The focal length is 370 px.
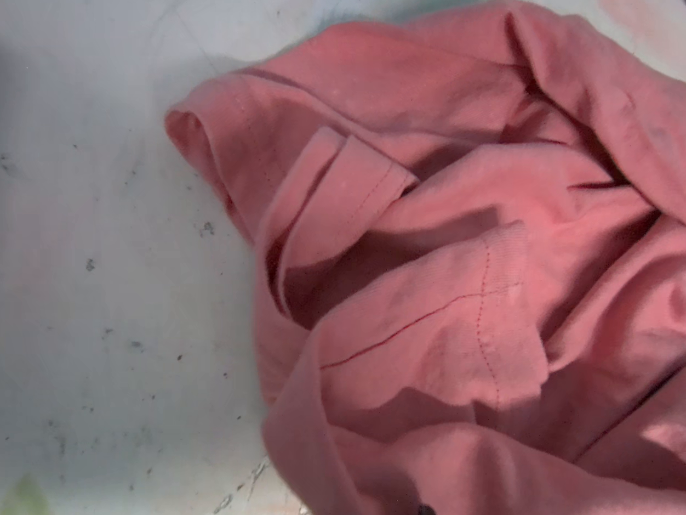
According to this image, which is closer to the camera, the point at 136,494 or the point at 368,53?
the point at 136,494

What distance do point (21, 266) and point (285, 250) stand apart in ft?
0.268

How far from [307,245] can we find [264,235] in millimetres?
14

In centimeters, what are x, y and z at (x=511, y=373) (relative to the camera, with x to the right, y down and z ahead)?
(6.4, 4.1, 12.9)

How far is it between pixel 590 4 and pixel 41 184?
0.788ft

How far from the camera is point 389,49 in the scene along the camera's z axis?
0.482ft

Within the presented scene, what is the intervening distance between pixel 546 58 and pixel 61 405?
0.204 m

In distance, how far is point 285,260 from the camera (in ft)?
0.409

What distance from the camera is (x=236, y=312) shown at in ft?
0.440

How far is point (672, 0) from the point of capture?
0.193m

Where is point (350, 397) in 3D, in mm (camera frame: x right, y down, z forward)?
(3, 45, 122)

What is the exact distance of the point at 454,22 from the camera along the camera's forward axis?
0.145 metres

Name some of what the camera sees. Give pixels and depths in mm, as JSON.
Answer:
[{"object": "pink cloth", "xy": [547, 292], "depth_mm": 144}]

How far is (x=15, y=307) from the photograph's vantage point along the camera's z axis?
0.125m

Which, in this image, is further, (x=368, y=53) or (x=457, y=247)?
(x=368, y=53)

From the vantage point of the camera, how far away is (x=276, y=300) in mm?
123

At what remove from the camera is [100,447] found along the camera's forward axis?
0.122m
